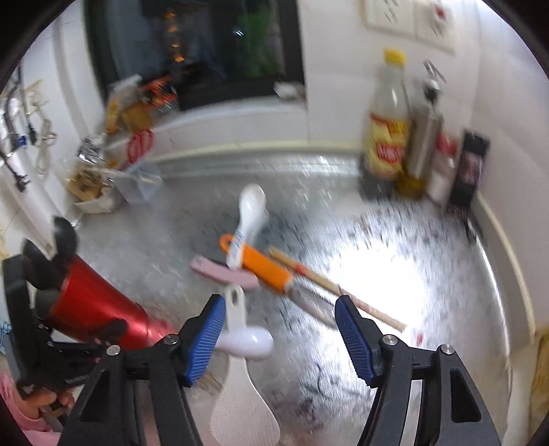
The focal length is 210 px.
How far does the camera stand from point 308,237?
0.286 meters

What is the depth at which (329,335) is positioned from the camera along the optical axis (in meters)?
0.200

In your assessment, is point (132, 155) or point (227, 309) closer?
point (227, 309)

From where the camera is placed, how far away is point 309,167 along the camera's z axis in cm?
38.7

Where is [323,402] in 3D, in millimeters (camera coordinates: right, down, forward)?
(44, 154, 155)

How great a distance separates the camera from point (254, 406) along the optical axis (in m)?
0.147

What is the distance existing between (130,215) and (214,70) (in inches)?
15.13

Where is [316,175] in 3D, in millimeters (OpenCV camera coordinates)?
(73, -122, 376)

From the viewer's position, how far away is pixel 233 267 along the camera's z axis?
25.5cm

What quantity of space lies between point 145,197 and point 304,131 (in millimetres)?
361

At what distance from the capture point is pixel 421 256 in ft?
0.799

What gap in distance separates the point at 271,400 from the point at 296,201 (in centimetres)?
28.2

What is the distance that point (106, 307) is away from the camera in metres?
0.156

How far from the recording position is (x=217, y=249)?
0.288m

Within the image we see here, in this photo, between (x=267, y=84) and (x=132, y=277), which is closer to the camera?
(x=132, y=277)

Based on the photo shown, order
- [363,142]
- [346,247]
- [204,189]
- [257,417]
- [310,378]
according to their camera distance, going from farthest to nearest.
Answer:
1. [204,189]
2. [363,142]
3. [346,247]
4. [310,378]
5. [257,417]

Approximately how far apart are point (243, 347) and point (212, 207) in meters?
0.242

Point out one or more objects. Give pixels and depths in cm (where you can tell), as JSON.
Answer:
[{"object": "white rice paddle", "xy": [240, 388], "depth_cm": 16.0}, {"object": "red utensil holder", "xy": [93, 314]}, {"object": "steel counter", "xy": [395, 274], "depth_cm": 23.4}]
